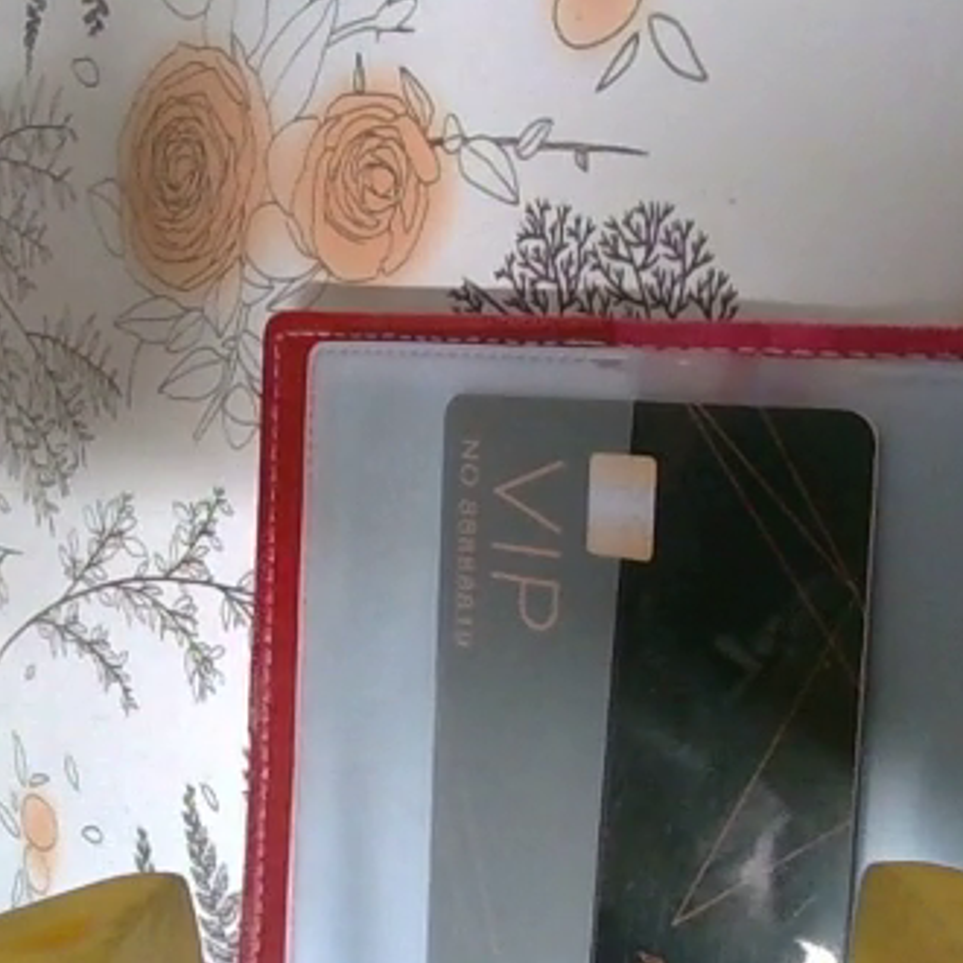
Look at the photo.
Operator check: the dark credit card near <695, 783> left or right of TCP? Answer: Right
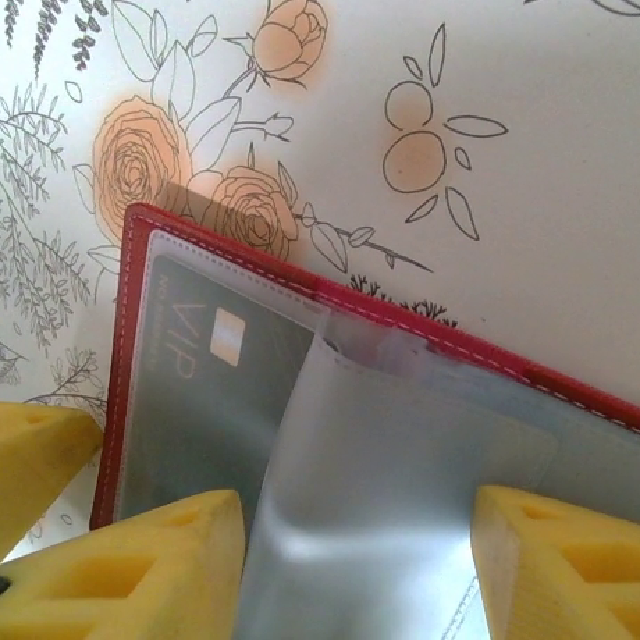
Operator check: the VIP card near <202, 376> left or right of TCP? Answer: Left
